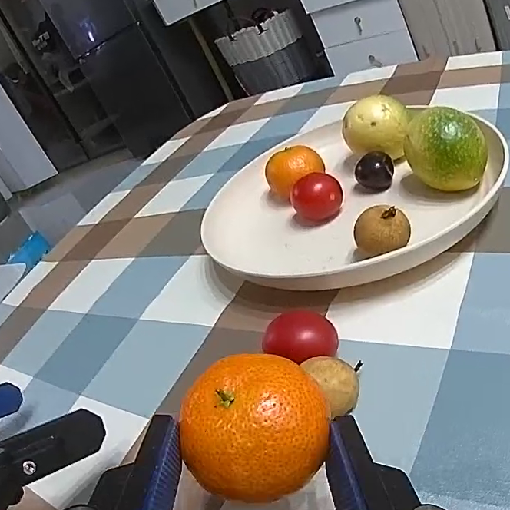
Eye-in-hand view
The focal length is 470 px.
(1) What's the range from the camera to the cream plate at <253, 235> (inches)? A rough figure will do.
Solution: 12 inches.
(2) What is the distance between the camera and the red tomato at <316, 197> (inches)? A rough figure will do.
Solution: 11 inches.
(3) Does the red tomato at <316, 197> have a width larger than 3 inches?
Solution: No.
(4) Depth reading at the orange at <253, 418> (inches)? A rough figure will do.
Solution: 4 inches.
